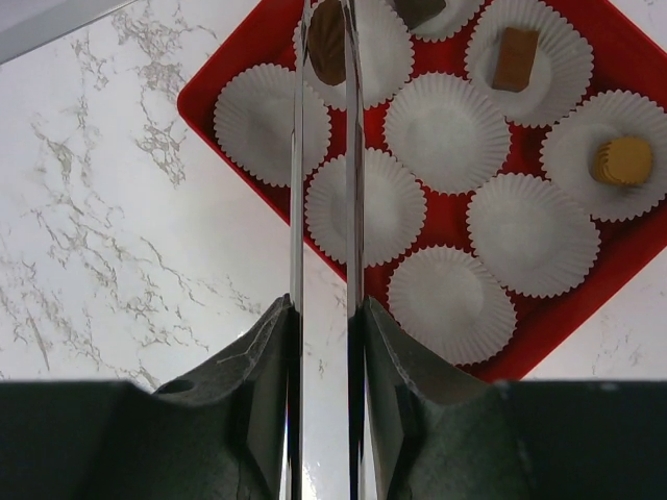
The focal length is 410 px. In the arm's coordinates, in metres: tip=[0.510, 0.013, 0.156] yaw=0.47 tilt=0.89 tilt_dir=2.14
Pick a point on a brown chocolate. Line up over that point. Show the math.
Brown chocolate: pixel (513, 68)
Where the gripper would land: (351, 283)
Offset right in the picture ≈ 0.101 m
Offset up in the picture ≈ 0.133 m
Picture right, in the arm's axes = (cos(yaw), sin(yaw)) = (cos(0.47), sin(0.47)) = (0.892, 0.453)
Picture up, in the arm's axes = (-sin(yaw), cos(yaw)) = (-0.453, 0.892)
Move = offset right × picture right + offset up × picture up = 0.101 × (0.892, 0.453) + 0.133 × (-0.453, 0.892) = (0.030, 0.164) m
New position = tip + move = (0.510, 0.013) + (0.030, 0.164) = (0.540, 0.177) m
Distance to move = √(0.030² + 0.164²) = 0.167 m
Lined up to begin with (within 0.02 m)? 0.167 ≥ 0.02, so no
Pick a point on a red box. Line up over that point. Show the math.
Red box: pixel (631, 63)
Where the gripper would land: (351, 283)
Offset right in the picture ≈ 0.158 m
Offset up in the picture ≈ 0.124 m
Picture right, in the arm's axes = (cos(yaw), sin(yaw)) = (cos(0.47), sin(0.47)) = (0.892, 0.453)
Picture up, in the arm's axes = (-sin(yaw), cos(yaw)) = (-0.453, 0.892)
Move = offset right × picture right + offset up × picture up = 0.158 × (0.892, 0.453) + 0.124 × (-0.453, 0.892) = (0.085, 0.182) m
New position = tip + move = (0.510, 0.013) + (0.085, 0.182) = (0.595, 0.195) m
Distance to move = √(0.085² + 0.182²) = 0.201 m
Lined up to begin with (within 0.02 m)? 0.201 ≥ 0.02, so no
